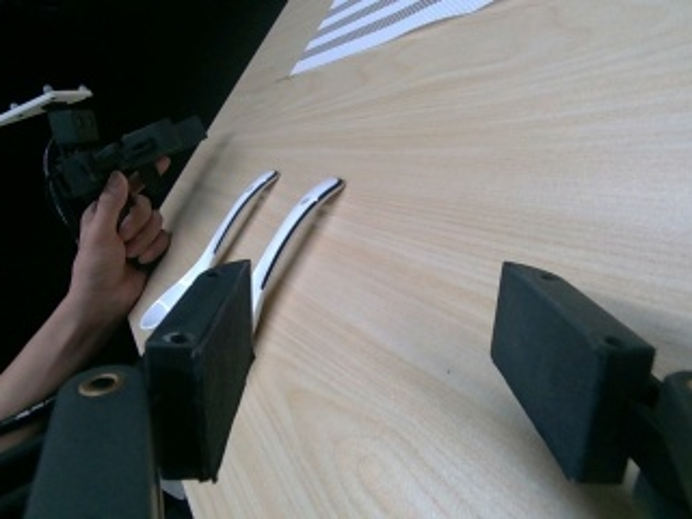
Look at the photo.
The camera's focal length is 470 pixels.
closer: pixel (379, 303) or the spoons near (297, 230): pixel (379, 303)
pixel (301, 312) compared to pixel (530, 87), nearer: pixel (530, 87)
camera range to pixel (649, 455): 64 mm
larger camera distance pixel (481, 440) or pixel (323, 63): pixel (323, 63)
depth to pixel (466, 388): 131 mm
